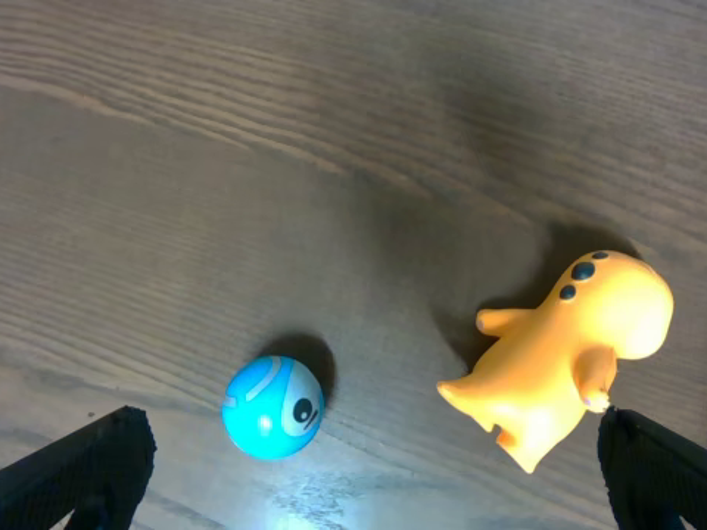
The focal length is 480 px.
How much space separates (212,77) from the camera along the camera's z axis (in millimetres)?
369

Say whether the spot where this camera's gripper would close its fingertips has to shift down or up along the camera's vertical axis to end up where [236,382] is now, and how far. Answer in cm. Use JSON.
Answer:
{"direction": "down", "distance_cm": 3.4}

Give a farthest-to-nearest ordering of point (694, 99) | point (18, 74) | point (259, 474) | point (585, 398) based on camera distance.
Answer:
point (18, 74)
point (694, 99)
point (259, 474)
point (585, 398)

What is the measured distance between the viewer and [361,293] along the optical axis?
1.081 ft

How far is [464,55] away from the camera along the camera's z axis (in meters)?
0.358

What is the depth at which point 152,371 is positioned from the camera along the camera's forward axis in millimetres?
330

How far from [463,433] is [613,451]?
23.2 centimetres

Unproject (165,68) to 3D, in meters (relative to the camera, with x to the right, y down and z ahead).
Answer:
(-0.145, -0.152, 0.374)

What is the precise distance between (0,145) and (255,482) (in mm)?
316

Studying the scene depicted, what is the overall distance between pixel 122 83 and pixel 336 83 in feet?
0.545

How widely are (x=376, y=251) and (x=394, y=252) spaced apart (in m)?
0.012

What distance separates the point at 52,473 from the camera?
0.069 meters

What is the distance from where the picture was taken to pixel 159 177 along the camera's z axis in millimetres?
357

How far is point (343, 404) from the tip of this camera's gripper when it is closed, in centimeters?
22.9

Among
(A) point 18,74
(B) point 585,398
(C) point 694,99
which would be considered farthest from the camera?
(A) point 18,74

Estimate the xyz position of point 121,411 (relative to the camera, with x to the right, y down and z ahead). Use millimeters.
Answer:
(-43, 27, 90)

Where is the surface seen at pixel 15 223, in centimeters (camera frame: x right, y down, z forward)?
(-24.9, -3.1, 35.8)

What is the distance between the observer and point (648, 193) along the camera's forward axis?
1.077 feet

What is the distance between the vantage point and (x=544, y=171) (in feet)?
1.105

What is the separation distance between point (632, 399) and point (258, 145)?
312 mm

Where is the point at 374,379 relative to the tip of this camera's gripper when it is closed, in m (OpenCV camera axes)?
(0.012, 0.042, 0.223)

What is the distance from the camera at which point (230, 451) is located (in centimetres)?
31.6

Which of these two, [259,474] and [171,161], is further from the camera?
[171,161]

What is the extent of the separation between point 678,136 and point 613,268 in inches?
5.85

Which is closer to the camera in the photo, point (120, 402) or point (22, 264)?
point (120, 402)

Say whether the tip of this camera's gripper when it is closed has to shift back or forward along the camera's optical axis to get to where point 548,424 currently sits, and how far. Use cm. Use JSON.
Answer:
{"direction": "forward", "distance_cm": 15.5}

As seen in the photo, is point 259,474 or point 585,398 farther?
point 259,474
